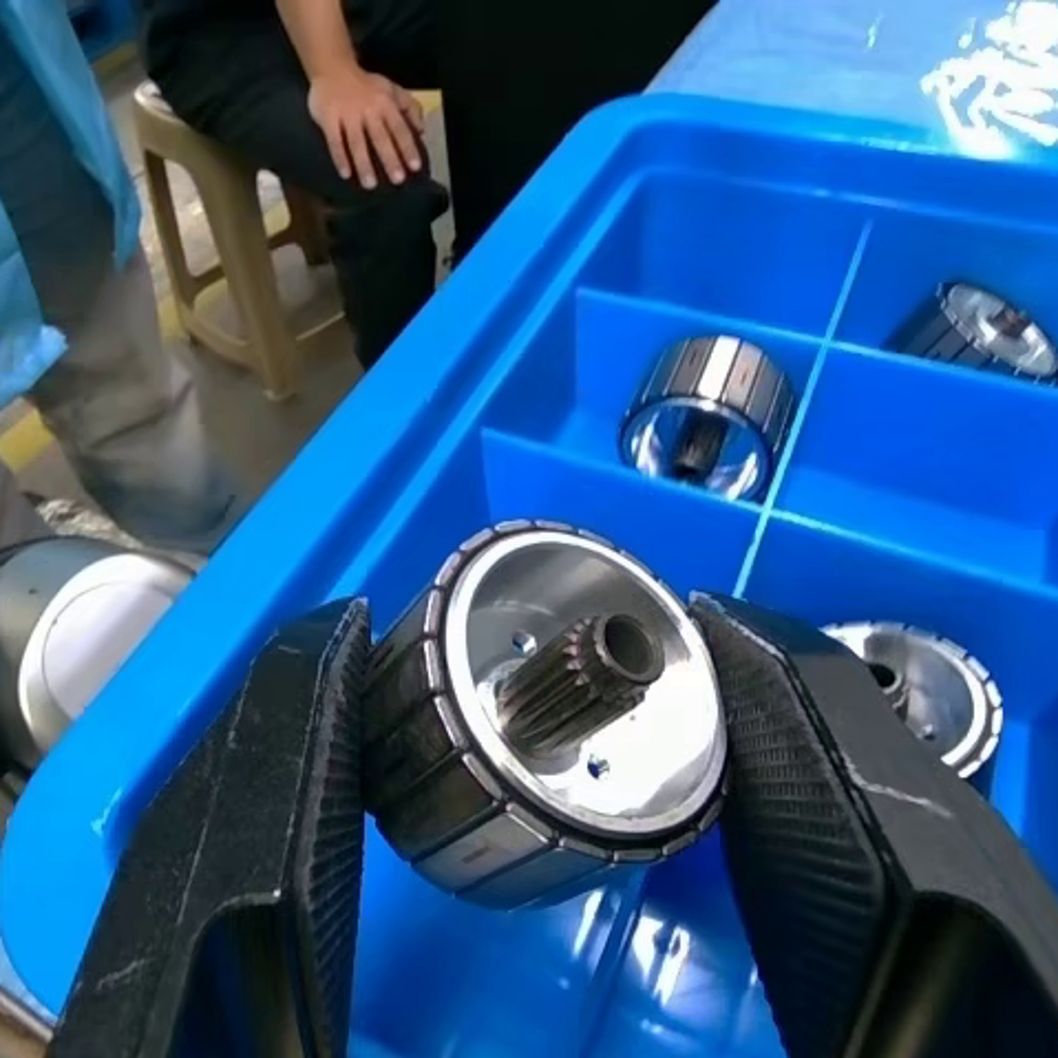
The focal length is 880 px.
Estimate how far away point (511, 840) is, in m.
0.076
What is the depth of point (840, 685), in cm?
7.5
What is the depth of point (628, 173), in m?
0.212
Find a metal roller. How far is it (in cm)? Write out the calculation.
Location: (548, 741)
Endpoints: (463, 547), (597, 876)
Size in pixels = √((597 − 463)² + (876 − 547)²) = 355 px
Actual size ≈ 3.3 cm
Depth = focal length × actual size / size in pixels = 880 × 3.3 / 355 = 8.2 cm
